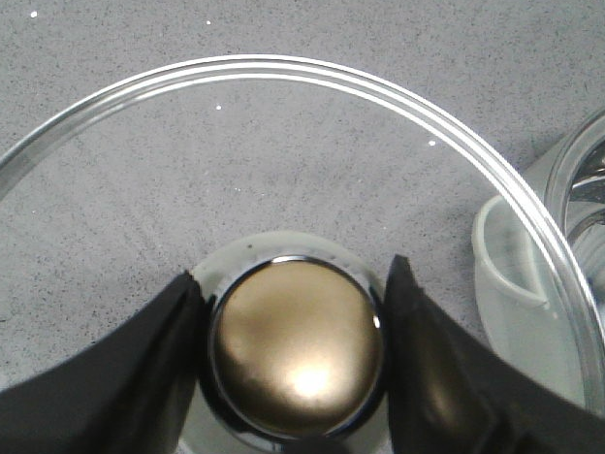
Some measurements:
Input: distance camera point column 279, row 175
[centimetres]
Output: 45.0 centimetres
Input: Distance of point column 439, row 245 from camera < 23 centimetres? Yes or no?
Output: no
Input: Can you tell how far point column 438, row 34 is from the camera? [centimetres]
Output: 51.3 centimetres
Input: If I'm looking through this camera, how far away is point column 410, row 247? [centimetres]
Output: 42.3 centimetres
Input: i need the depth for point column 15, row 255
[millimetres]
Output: 420 millimetres
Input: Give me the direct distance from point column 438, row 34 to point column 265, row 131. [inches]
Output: 8.8 inches
